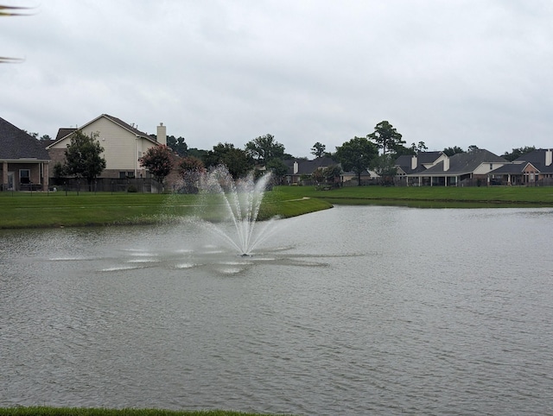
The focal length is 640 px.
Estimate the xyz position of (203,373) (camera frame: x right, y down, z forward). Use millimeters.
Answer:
(-1606, 3641, 14141)

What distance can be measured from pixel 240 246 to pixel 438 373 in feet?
77.5

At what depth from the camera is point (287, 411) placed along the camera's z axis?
39.7ft

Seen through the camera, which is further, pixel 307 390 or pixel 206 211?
pixel 206 211

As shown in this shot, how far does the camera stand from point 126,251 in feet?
113

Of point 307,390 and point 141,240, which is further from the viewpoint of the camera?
point 141,240

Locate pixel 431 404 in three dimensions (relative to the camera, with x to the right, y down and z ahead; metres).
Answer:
(2.99, 3.79, 12.41)

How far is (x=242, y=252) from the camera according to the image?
34.4 m

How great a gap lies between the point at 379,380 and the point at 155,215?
43.5m

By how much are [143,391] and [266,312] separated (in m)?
7.11

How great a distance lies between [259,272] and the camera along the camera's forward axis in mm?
27594

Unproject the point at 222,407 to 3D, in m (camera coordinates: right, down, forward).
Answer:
(-1.03, 3.81, 12.24)

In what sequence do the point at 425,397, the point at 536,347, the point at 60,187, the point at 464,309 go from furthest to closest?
the point at 60,187, the point at 464,309, the point at 536,347, the point at 425,397

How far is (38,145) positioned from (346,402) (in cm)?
7117

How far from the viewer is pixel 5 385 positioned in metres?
13.3

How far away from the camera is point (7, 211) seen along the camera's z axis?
168ft

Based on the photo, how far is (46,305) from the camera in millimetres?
20609

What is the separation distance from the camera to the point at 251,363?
1473 centimetres

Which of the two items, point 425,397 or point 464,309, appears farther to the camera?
point 464,309

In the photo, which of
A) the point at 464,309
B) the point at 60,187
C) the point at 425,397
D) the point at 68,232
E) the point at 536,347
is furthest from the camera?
the point at 60,187

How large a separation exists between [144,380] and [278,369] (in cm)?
293

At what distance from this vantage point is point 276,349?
15.8 meters

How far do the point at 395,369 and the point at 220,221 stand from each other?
4162 centimetres
